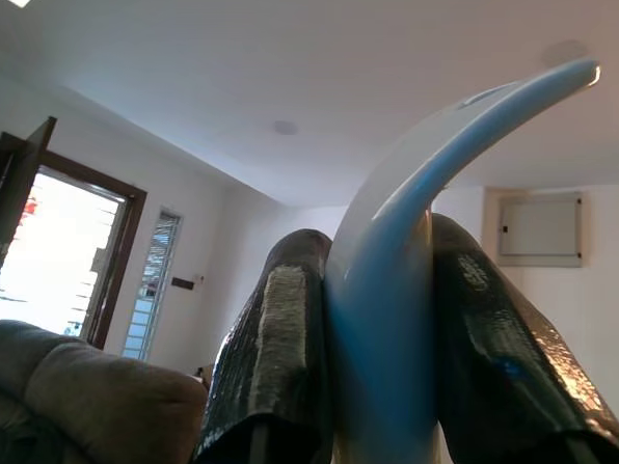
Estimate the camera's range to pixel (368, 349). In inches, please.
3 inches.

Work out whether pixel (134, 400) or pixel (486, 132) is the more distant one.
Pixel (134, 400).

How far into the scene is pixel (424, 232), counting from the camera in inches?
3 inches.

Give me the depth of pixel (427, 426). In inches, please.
3 inches.

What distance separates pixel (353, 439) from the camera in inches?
3 inches.

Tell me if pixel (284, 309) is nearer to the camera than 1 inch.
No.

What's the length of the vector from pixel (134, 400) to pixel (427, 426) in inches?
36 inches.

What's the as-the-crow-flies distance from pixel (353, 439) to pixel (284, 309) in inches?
1 inch.

